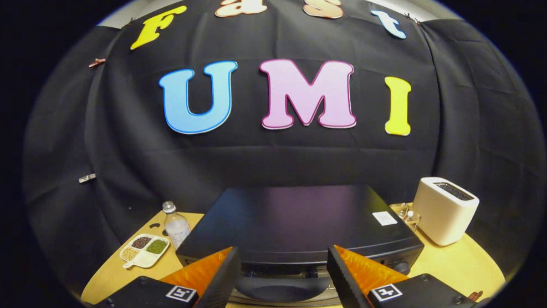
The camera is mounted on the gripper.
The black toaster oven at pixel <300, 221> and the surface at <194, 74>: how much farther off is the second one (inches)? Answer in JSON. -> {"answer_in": 13.9}
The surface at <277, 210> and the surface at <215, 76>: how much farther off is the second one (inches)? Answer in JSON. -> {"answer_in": 12.7}
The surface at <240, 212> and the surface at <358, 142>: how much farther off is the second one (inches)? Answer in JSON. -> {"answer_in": 14.7}
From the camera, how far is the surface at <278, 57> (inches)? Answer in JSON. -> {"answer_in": 23.3}
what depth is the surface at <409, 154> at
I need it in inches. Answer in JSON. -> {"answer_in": 26.4}
